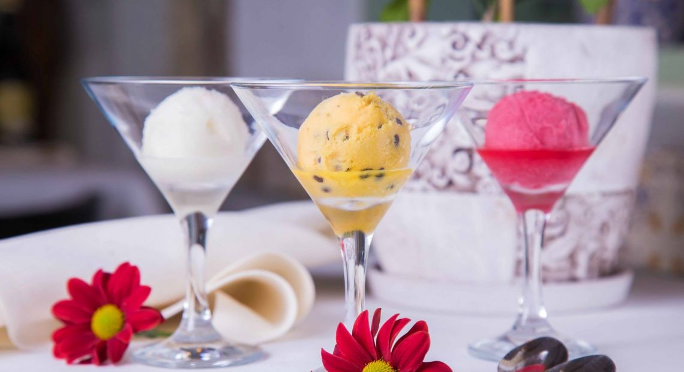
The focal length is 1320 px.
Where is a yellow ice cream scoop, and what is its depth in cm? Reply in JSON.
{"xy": [354, 135], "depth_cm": 61.2}
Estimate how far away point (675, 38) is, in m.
1.022
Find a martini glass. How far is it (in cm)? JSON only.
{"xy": [187, 185], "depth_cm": 70.4}
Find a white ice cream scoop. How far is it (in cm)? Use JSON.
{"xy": [194, 126], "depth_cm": 68.2}
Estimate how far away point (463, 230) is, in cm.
79.3
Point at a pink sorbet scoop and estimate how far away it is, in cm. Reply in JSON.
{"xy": [536, 122], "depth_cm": 68.8}
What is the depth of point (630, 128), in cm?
79.7
